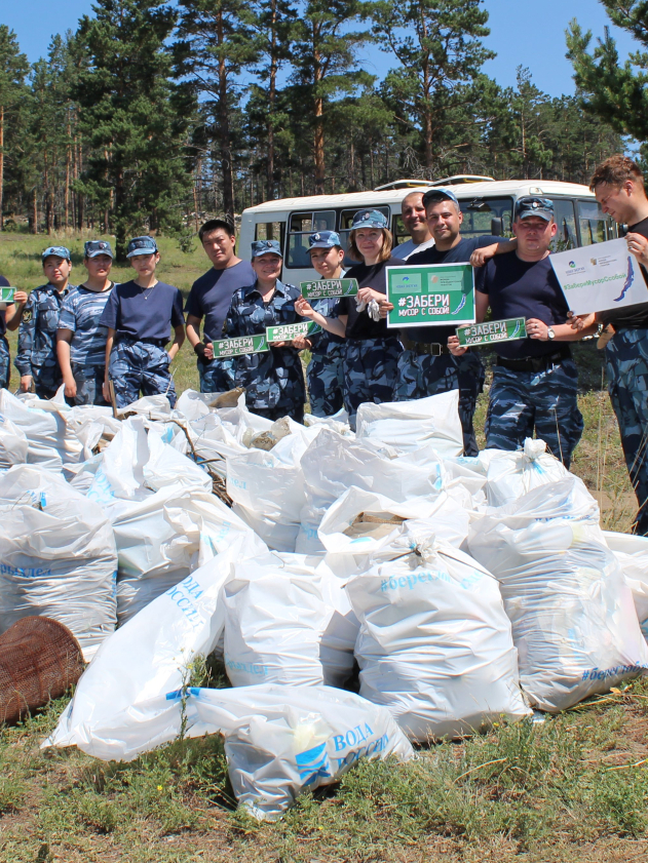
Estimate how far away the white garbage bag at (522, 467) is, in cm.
379.9
